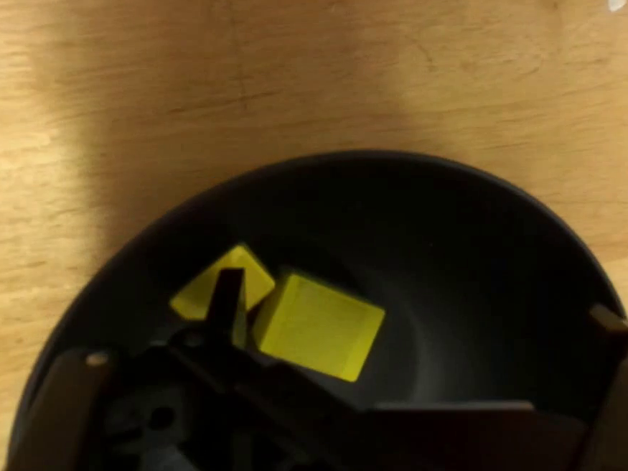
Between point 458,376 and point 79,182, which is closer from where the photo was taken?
point 79,182

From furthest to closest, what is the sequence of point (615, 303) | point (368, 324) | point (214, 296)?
point (368, 324) > point (615, 303) > point (214, 296)

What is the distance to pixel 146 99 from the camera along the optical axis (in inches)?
6.68

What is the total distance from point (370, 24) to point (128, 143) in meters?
0.091

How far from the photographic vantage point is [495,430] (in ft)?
0.297

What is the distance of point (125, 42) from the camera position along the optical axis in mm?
165

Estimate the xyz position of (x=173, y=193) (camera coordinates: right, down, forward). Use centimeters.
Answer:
(-4.8, -1.4, 17.7)

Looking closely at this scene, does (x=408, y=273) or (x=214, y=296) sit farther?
(x=408, y=273)

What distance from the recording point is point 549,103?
20.3cm

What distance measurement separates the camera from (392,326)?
0.654ft

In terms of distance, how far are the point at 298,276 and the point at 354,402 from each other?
6.4 cm

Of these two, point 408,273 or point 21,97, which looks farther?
point 408,273

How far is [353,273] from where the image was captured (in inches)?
7.46

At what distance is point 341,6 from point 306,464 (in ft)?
0.491

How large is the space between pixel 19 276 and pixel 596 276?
18.2 centimetres

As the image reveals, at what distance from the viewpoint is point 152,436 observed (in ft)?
0.367

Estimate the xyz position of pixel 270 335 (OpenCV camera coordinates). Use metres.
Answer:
(-0.014, 0.033, 0.173)

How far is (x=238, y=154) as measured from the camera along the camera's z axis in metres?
0.180

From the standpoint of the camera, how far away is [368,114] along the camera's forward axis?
0.615ft

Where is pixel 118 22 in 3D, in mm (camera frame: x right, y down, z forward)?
(-61, -66, 164)

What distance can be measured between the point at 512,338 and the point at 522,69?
0.098m

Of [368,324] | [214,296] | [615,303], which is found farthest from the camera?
[368,324]

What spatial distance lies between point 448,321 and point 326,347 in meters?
0.049
